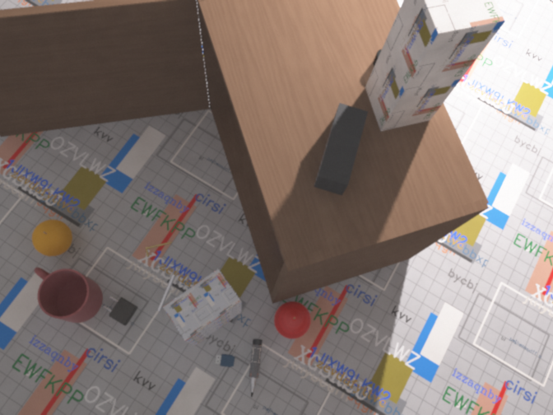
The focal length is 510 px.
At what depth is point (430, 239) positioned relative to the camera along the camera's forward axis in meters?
0.78

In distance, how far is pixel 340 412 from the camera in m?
0.88

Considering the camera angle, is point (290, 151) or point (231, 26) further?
point (231, 26)

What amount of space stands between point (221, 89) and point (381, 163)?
0.41m

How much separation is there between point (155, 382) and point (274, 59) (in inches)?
22.24

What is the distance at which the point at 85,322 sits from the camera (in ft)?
2.95

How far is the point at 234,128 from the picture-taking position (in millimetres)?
1011

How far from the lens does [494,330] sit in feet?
3.08

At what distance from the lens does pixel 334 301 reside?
3.071 ft

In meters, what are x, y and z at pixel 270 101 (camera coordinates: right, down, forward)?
(-0.008, -0.140, 0.681)

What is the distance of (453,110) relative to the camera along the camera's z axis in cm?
107.0

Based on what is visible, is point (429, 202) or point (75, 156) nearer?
point (429, 202)

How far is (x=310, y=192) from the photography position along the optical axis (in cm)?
64.7

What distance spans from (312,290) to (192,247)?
0.765 ft

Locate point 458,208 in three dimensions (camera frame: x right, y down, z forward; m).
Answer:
(0.233, 0.002, 0.652)

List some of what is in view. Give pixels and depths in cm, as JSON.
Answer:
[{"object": "box", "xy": [428, 57], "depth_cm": 51.7}, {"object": "block", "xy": [341, 149], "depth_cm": 62.5}, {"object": "marker", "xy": [255, 363], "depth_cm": 88.0}, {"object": "plug", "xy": [225, 360], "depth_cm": 88.5}]

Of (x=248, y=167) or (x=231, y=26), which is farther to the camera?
(x=248, y=167)

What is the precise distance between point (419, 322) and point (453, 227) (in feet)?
0.90
